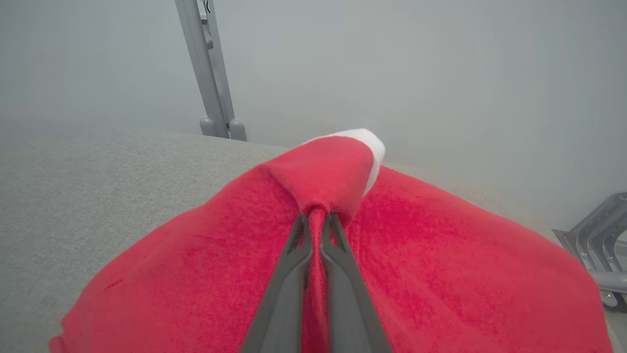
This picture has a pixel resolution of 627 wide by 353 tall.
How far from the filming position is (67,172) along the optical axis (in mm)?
295

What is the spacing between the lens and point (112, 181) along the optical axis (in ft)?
0.930

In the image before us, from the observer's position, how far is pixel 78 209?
0.243 meters

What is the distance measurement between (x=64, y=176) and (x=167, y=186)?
0.139 meters

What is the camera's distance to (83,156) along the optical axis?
1.070ft

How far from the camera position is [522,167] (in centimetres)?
50.1

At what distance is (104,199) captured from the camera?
257 mm

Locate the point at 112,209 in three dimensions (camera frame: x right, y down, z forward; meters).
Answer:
(-0.209, 0.013, 0.246)

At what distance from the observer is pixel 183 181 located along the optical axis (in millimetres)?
291

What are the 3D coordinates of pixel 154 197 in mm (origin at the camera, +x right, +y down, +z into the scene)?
(-177, 1, 265)

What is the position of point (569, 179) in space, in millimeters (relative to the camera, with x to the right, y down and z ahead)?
(557, -36, 497)

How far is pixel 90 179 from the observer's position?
0.938 ft

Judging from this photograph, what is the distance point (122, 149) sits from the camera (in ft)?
1.131
